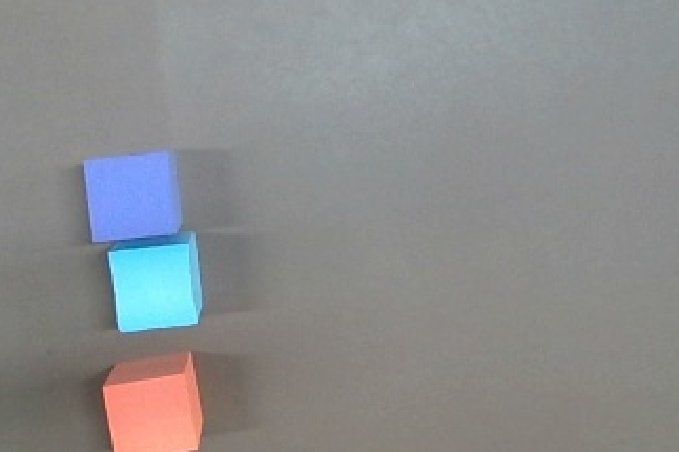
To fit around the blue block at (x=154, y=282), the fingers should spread 7 centimeters.
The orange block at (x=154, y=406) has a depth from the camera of 61 centimeters.
